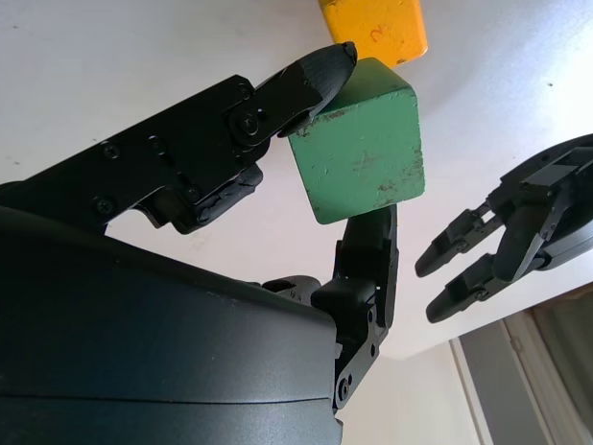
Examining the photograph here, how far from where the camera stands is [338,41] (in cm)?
20.5

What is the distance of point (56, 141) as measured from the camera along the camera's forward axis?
0.376m

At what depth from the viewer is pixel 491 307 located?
2.373 feet

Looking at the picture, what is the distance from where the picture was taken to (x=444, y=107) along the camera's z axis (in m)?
0.354

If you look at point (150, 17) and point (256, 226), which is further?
point (256, 226)

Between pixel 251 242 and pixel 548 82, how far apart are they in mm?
379

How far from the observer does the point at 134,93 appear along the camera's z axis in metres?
0.336

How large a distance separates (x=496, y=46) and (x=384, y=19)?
0.167 metres

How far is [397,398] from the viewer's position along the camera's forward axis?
87.2 centimetres

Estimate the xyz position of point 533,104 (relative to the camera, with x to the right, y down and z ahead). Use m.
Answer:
(0.225, -0.112, 0.349)

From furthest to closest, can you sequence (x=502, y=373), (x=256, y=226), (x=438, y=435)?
(x=502, y=373) > (x=438, y=435) > (x=256, y=226)

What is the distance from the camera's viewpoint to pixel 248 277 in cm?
60.1

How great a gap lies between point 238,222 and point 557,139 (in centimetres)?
37.1

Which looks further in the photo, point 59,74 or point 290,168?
point 290,168

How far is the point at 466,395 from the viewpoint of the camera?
3.302ft

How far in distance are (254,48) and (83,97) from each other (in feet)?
0.528

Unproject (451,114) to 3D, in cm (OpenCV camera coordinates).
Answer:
(15.0, -10.4, 36.0)

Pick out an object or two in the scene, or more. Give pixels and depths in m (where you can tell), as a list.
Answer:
- yellow block (374, 23): 0.197 m
- green block (358, 154)
